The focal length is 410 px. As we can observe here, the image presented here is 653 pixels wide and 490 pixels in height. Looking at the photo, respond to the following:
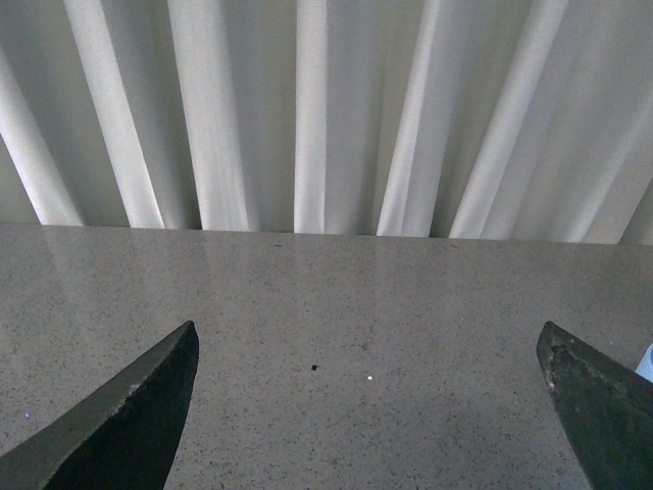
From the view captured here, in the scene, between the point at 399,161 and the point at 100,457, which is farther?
the point at 399,161

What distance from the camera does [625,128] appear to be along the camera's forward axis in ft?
1.81

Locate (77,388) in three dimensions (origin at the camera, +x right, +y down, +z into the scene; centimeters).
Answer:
(-24.5, 13.5, 39.7)

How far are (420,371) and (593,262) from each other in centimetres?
38.1

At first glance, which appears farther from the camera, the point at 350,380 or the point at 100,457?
the point at 350,380

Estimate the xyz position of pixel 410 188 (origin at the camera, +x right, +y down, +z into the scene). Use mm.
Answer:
(127, -95, 612)

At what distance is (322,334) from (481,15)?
1.442ft

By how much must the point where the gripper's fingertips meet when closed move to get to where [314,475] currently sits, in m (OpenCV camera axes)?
(-0.018, 0.163, 0.232)

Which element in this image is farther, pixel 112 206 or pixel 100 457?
pixel 112 206

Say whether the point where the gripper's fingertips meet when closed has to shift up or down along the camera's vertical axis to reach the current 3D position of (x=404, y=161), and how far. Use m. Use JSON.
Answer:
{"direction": "up", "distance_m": 0.150}

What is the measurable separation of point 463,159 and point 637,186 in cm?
25.8

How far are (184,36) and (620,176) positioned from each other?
0.63 m

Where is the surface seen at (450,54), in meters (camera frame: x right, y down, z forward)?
(0.154, -0.244, 0.501)

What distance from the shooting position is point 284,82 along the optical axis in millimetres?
560

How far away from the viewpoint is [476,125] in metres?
0.59

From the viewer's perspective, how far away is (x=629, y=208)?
0.63 meters

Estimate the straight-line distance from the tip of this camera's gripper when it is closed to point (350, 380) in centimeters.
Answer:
33.5

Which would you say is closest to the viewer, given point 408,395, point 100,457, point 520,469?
point 100,457

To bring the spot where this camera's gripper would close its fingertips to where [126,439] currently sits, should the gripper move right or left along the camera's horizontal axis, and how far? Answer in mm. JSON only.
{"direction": "left", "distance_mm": 43}

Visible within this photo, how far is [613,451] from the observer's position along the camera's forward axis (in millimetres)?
77

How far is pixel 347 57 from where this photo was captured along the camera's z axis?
52.0 cm

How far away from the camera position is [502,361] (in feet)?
1.46

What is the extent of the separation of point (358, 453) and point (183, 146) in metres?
0.50

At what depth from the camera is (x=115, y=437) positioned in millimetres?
67

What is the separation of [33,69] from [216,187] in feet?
0.94

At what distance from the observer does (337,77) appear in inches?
20.64

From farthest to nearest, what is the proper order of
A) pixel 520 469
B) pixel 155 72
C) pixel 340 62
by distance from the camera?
pixel 155 72
pixel 340 62
pixel 520 469
